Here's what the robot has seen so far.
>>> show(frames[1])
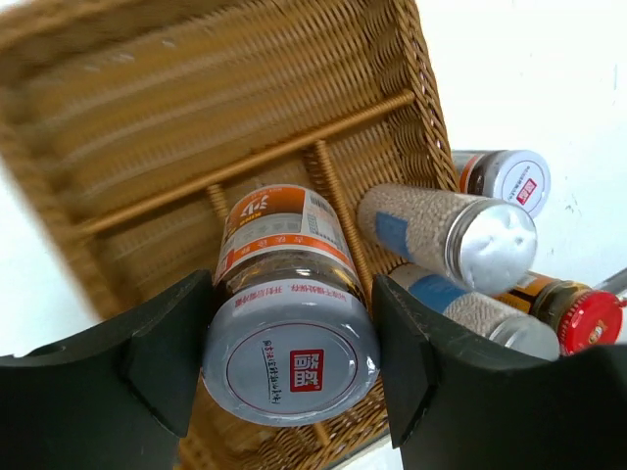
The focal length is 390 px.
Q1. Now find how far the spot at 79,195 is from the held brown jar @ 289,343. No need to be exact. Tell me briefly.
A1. Around 231 mm.

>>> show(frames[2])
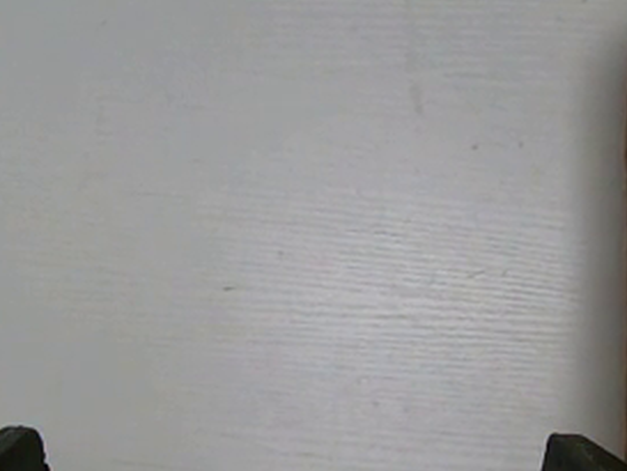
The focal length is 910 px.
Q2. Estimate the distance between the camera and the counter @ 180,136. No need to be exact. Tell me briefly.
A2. 387 mm.

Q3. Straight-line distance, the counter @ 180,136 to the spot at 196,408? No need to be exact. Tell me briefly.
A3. 115 mm

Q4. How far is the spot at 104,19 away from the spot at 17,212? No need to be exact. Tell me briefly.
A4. Just about 94 mm.

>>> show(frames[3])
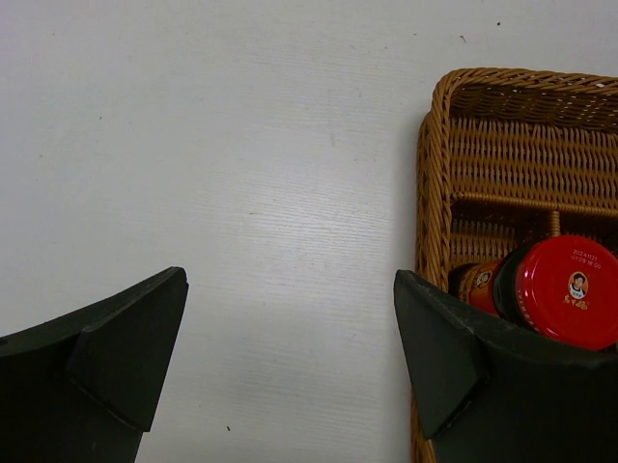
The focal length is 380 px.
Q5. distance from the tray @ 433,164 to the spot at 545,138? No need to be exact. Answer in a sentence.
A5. It's about 159 mm.

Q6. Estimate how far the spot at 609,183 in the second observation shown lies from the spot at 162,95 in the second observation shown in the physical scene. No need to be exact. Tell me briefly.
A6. Best guess: 189 mm.

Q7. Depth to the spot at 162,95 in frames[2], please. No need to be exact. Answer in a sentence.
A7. That's 393 mm.

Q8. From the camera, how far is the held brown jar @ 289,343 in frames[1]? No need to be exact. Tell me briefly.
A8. Roughly 122 mm from the viewpoint.

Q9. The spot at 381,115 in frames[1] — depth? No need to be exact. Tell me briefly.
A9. Somewhere near 348 mm.

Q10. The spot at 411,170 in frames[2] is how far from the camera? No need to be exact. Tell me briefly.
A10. Roughly 375 mm from the viewpoint.

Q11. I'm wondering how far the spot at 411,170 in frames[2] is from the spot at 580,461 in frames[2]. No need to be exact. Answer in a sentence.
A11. I'd say 256 mm.

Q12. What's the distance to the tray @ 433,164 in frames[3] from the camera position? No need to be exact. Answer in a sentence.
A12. That's 320 mm.

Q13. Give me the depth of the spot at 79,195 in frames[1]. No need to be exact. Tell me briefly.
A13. Somewhere near 277 mm.

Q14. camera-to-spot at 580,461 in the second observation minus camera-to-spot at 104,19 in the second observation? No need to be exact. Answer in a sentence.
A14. That's about -281 mm.

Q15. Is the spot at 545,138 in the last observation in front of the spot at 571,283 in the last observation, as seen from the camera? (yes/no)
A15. no

